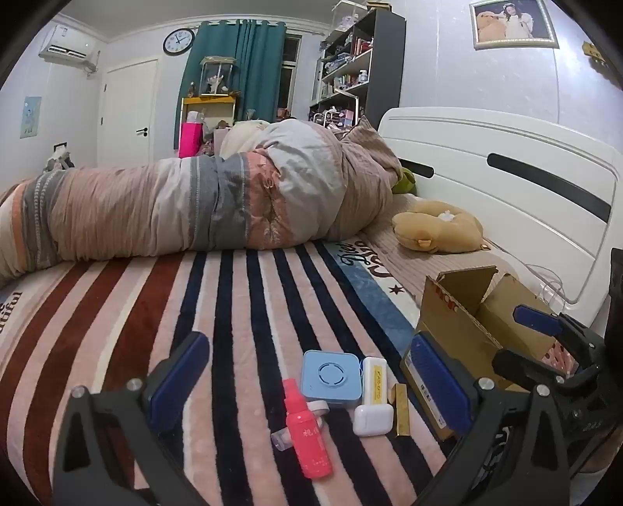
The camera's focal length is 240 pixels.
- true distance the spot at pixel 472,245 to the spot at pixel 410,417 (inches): 19.9
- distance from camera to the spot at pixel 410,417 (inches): 10.1
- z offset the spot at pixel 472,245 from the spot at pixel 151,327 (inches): 8.6
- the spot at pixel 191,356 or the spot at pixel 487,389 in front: spot at pixel 487,389
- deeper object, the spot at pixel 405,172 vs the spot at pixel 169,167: spot at pixel 405,172
